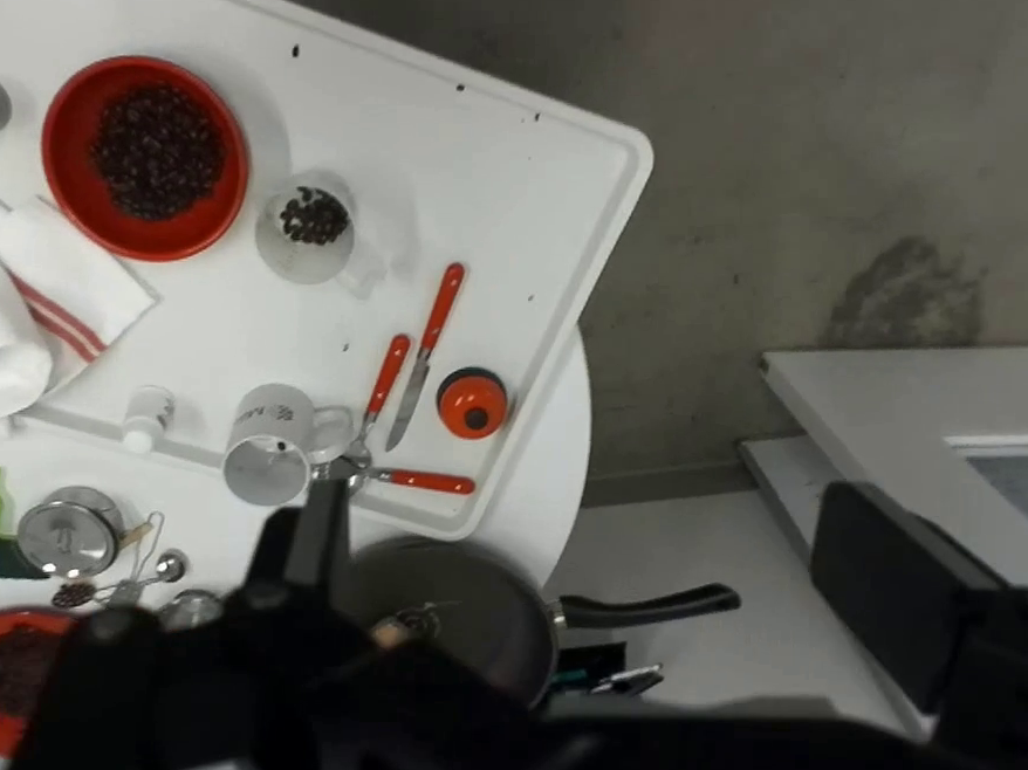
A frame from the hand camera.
(1) If the arm reached for the image centre instead of the grey mug at (271, 442), which way would it be off from the grey mug at (271, 442), right or left?
(a) left (b) right
Solution: (b)
(2) Which direction should the handle at (364, 272) be nudged, left or right, to bring it sideways toward the white bottle at (149, 418) in the picture?
(a) left (b) right
Solution: (a)
(3) If the handle at (364, 272) tows the white bottle at (149, 418) behind it, which way is the pair heading in the image, right or left?
(a) right (b) left
Solution: (a)
(4) A person faces the camera. To push the grey mug at (271, 442) toward the orange timer at (473, 404), which way should they slide it, their right or left?
(a) left (b) right
Solution: (a)
